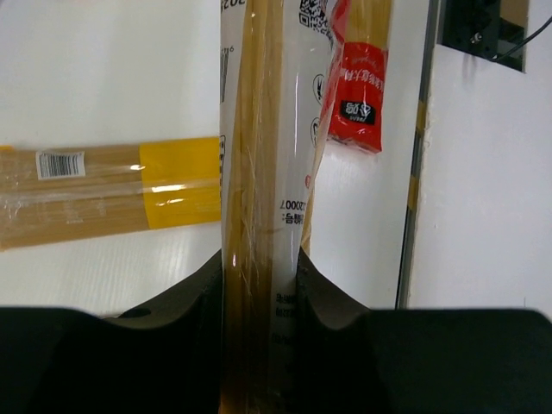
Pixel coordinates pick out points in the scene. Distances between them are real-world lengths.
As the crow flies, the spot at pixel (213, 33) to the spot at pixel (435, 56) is 26.5 centimeters.
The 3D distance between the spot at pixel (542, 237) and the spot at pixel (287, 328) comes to 44.6 centimeters.
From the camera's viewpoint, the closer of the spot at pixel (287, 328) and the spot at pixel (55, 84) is the spot at pixel (287, 328).
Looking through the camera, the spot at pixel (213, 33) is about 35.8 centimeters away.
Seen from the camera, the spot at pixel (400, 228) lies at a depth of 37.7 centimeters.
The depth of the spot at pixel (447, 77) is 40.9 centimeters.
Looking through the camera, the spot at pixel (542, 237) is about 41.1 centimeters away.
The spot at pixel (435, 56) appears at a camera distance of 40.8 centimeters.
